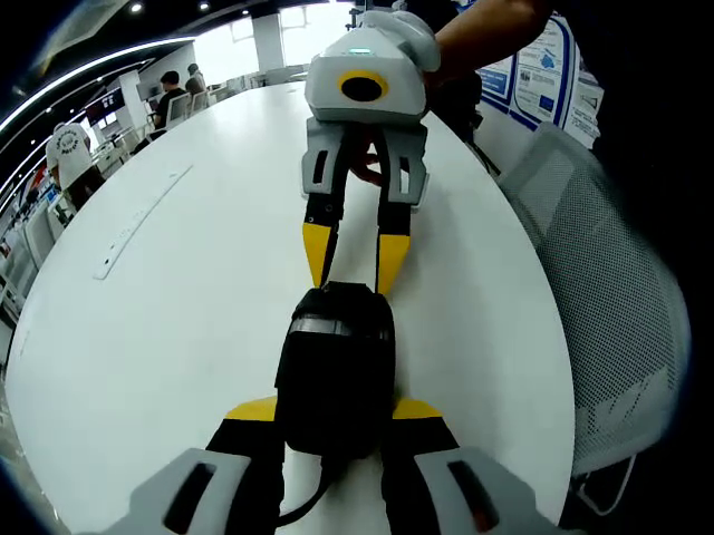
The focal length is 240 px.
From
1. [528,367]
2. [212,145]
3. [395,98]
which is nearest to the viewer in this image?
[395,98]

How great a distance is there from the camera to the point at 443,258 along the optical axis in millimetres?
213

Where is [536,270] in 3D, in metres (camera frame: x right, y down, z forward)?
(0.211, -0.013, 0.202)

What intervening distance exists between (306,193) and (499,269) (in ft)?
0.643

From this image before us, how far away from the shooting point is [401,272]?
0.674 ft

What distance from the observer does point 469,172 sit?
31.7cm

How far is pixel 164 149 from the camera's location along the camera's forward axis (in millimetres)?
542

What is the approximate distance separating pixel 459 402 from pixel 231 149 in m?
0.556

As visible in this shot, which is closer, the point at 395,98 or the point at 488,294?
the point at 395,98

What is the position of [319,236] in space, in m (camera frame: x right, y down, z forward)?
(-0.020, -0.033, 0.173)

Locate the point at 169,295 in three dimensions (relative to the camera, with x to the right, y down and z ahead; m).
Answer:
(-0.187, 0.015, 0.198)

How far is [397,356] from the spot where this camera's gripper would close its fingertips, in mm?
58

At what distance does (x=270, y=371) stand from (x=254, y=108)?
2.987 feet

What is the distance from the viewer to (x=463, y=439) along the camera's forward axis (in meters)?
0.123

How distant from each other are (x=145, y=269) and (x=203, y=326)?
5.83 inches

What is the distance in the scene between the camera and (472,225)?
241mm

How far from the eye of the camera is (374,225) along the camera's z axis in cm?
24.0

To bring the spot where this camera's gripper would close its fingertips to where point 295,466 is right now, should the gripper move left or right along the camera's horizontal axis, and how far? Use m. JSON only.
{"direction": "left", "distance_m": 0.038}

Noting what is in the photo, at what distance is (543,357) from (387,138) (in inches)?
8.88

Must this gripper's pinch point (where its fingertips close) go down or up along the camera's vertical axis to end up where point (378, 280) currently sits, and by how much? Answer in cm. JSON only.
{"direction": "up", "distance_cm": 5.9}

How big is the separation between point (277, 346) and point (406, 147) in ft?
0.579

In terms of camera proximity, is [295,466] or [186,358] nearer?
[295,466]

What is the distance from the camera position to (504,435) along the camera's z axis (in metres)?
0.119

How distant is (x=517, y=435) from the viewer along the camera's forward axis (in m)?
0.117

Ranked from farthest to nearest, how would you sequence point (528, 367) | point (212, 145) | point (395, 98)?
point (212, 145) > point (528, 367) > point (395, 98)

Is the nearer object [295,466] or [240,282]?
[295,466]

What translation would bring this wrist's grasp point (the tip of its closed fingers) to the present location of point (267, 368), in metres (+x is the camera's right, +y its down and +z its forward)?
(-0.062, 0.005, 0.044)
